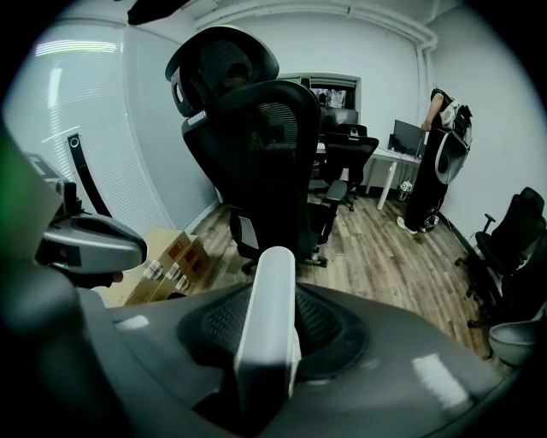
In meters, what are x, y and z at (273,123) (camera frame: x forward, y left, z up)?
(0.211, 0.000, 0.179)

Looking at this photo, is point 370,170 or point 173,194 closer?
point 173,194

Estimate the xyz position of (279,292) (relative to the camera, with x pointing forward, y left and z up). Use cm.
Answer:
(8.6, -0.5, -5.3)

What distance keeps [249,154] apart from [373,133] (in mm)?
2073

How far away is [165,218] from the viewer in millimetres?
1078

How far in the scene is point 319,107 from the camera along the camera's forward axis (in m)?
0.175

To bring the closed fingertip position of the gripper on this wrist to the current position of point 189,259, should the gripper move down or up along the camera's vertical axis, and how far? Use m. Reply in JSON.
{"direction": "down", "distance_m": 0.260}

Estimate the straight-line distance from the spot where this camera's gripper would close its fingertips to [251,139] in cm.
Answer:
27.3

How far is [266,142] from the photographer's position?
0.249 meters

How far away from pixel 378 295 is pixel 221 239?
1.444 m

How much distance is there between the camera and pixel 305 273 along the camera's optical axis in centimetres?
91.0

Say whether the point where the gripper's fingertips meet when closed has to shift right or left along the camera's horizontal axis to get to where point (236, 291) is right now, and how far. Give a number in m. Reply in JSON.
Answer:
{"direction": "left", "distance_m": 0.019}

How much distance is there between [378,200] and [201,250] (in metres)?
2.302

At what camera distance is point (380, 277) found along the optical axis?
767 mm

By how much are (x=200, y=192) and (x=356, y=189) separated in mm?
2347

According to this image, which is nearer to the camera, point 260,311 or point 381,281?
point 260,311

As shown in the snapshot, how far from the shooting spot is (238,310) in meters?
0.079

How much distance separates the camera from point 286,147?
24.1 cm

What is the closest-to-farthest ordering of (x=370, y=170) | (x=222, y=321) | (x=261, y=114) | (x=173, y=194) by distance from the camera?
(x=222, y=321) < (x=261, y=114) < (x=173, y=194) < (x=370, y=170)

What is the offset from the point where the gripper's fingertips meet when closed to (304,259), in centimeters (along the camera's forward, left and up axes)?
(42.2, -14.3, -12.1)

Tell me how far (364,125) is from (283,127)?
1.998 meters

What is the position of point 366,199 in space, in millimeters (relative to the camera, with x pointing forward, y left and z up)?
(1655, -1375, 282)

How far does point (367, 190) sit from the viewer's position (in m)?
1.762

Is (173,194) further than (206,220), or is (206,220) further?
(206,220)

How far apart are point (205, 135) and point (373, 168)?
2143 millimetres

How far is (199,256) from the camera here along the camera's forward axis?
97.8 cm

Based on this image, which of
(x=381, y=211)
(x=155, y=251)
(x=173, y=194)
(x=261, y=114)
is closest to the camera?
(x=261, y=114)
